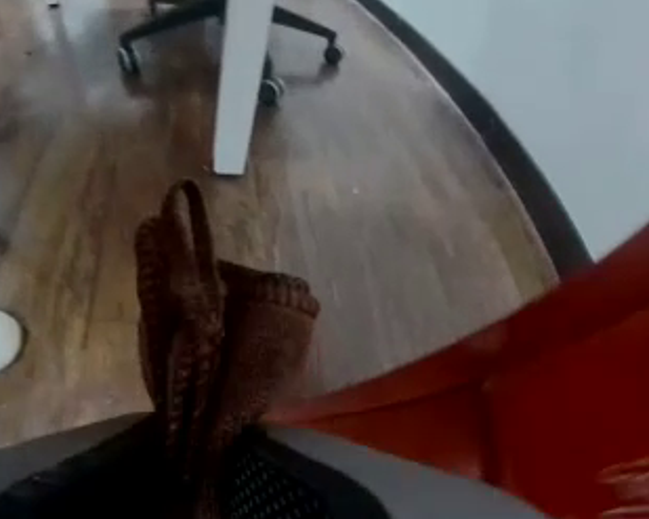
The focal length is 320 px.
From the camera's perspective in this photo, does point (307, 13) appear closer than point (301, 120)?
No

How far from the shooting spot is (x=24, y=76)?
0.48m

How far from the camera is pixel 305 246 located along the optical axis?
0.49 m

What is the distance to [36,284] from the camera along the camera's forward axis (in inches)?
11.80

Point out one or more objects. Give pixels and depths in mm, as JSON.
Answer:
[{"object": "brown knitted cloth", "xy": [200, 351], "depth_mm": 87}]

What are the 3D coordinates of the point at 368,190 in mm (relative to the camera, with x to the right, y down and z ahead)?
(83, -126, 605)

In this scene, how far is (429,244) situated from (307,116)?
359 mm

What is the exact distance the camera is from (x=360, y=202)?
579mm

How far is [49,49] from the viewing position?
22.24 inches

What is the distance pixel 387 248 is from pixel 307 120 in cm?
32.4

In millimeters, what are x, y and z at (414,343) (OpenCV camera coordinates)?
(134, 119, 477)

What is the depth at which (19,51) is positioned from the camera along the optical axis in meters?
0.53

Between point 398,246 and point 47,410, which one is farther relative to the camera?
point 398,246

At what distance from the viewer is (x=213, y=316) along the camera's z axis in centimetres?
9.1

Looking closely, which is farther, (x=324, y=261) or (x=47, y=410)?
(x=324, y=261)

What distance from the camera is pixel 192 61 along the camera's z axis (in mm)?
671

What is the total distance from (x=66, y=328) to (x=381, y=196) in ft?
1.83

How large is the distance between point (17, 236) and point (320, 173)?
1.714 ft
